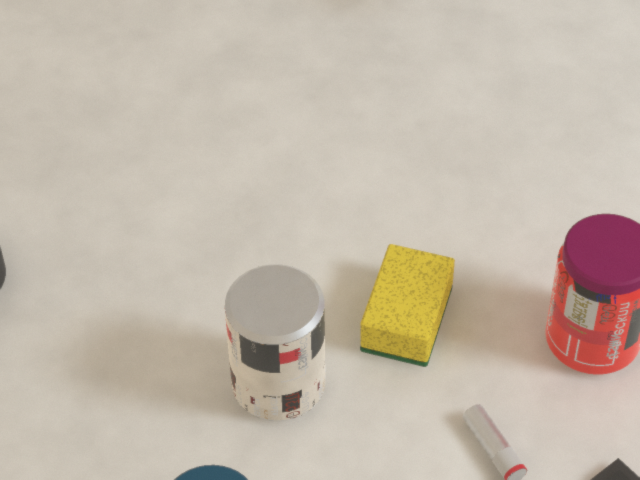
Q1. Depth to the spot at pixel column 370, row 472, please.
[a] 196 cm [b] 124 cm
A1. [b] 124 cm

Q2. Tell me the distance between the camera and the sponge seen at column 407, row 305.
[a] 129 cm [b] 246 cm [c] 68 cm
A2. [a] 129 cm

Q3. Kindly provide the distance between the battery seen at column 494, row 443 and the sponge seen at column 407, row 305.
[a] 41 cm [b] 19 cm [c] 28 cm [d] 13 cm
A3. [d] 13 cm

Q4. whats closer to the camera the spot at pixel column 583, row 96 or the jar seen at column 597, row 295
[a] the jar seen at column 597, row 295 [b] the spot at pixel column 583, row 96
A4. [a] the jar seen at column 597, row 295

Q5. How much distance separates the camera from the battery seen at column 494, row 443?
[a] 230 cm [b] 67 cm [c] 124 cm
A5. [c] 124 cm

